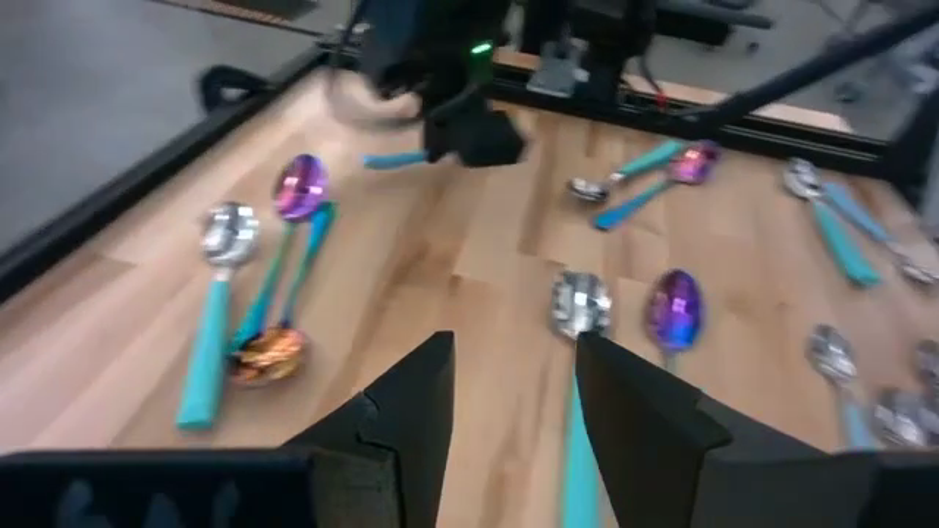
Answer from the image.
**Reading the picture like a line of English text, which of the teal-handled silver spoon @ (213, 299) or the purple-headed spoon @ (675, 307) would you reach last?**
The purple-headed spoon.

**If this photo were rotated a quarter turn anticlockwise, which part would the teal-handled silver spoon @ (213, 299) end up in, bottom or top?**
Bottom.

